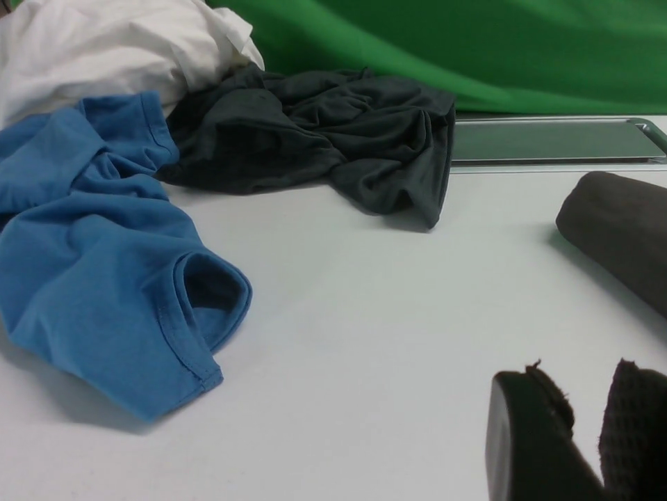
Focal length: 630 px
Q: Compare pixel (153, 250) with pixel (302, 33): which one is closer to the camera?
A: Pixel (153, 250)
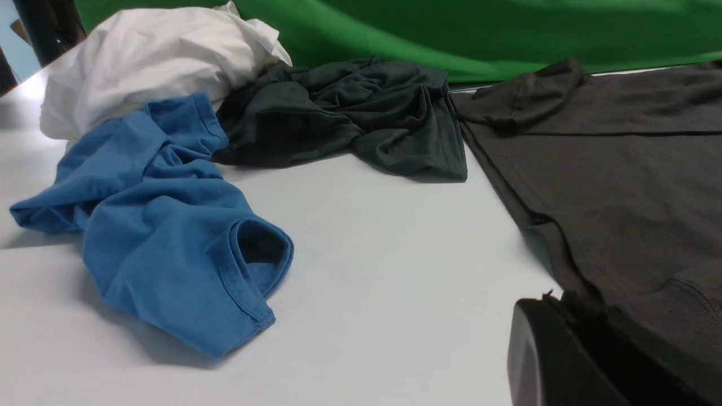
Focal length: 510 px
Q: Compare pixel (47, 243) with pixel (22, 353): which one is closer to the camera?
A: Pixel (22, 353)
